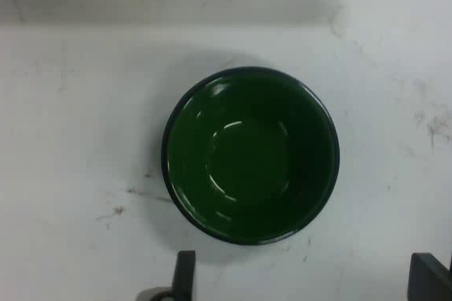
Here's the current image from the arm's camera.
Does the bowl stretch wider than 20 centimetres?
No
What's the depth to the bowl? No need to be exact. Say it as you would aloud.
Forty-seven centimetres
